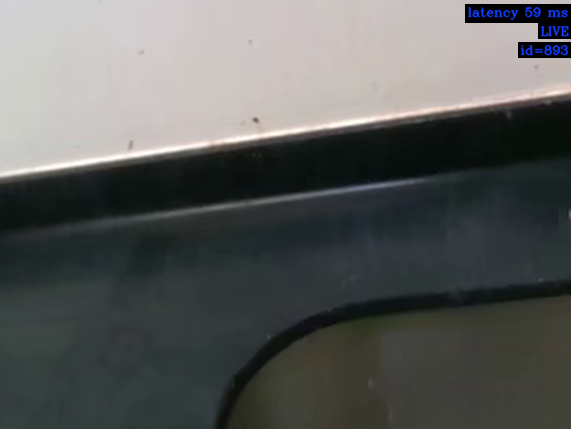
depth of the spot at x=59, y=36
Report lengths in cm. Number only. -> 49.8
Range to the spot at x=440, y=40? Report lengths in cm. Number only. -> 47.4
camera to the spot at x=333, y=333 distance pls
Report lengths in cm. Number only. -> 38.8
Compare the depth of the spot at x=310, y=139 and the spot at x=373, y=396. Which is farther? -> spot at x=310, y=139
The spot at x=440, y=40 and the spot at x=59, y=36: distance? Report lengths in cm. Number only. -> 27.4
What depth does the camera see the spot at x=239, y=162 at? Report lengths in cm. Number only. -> 51.4
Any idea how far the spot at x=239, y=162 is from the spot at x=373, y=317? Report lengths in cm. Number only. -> 17.9
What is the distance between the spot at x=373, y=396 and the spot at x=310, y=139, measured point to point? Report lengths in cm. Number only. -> 19.0
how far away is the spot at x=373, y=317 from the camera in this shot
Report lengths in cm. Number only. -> 39.0
